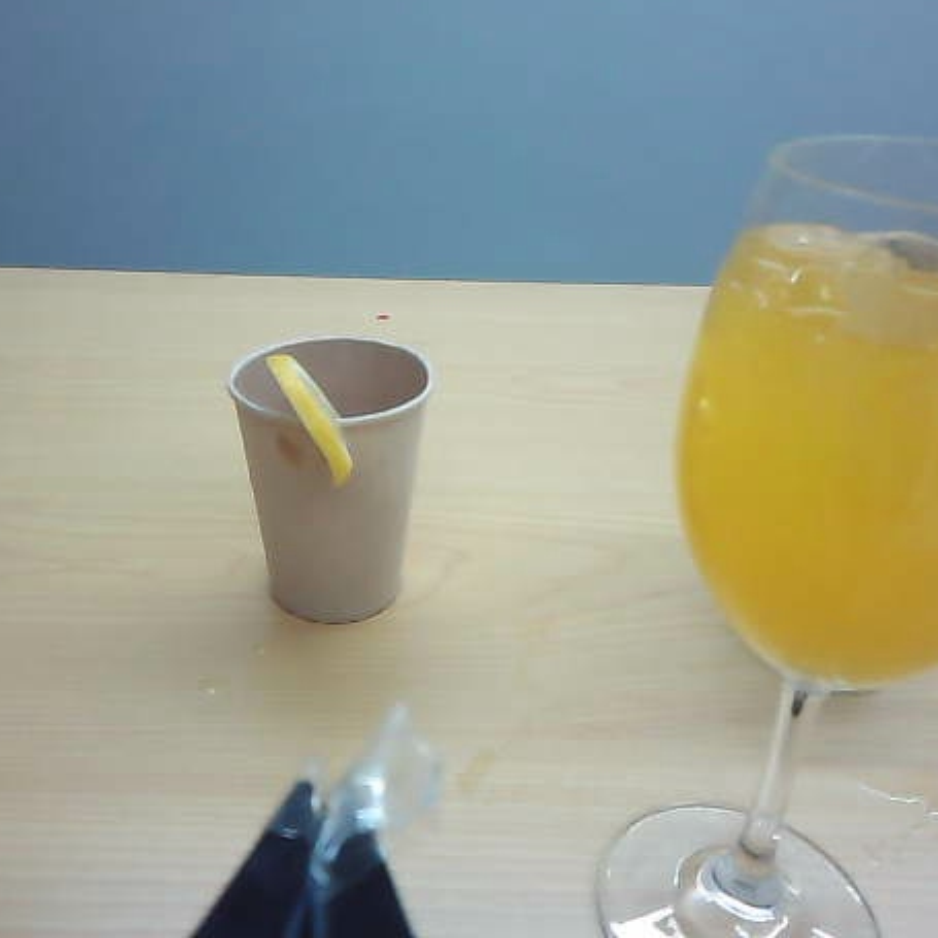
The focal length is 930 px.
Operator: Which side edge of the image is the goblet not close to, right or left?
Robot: left
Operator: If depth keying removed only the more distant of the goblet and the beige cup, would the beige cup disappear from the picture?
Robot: yes
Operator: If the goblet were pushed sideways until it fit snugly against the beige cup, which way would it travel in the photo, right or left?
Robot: left
